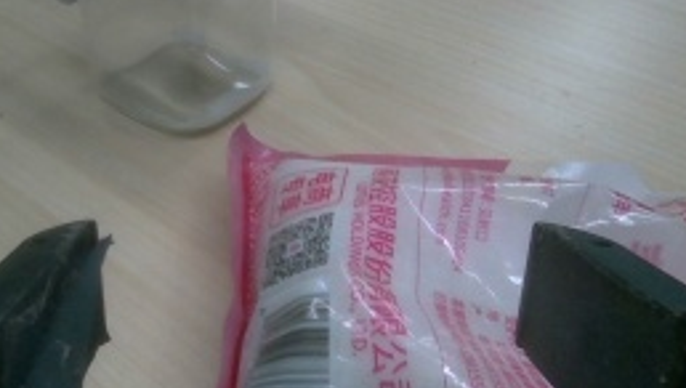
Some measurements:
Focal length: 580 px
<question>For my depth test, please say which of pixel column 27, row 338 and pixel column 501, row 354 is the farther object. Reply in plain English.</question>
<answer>Between pixel column 27, row 338 and pixel column 501, row 354, the more distant from the lens is pixel column 501, row 354.</answer>
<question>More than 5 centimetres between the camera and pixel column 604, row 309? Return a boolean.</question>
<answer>True</answer>
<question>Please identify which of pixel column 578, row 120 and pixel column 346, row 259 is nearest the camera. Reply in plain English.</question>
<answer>Depth-wise, of pixel column 578, row 120 and pixel column 346, row 259, the nearer is pixel column 346, row 259.</answer>
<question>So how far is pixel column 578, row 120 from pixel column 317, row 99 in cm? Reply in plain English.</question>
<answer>The real-world distance between pixel column 578, row 120 and pixel column 317, row 99 is approximately 12.6 centimetres.</answer>
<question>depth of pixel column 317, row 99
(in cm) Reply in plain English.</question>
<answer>Relative to the camera, pixel column 317, row 99 sits at a depth of 28.4 centimetres.</answer>
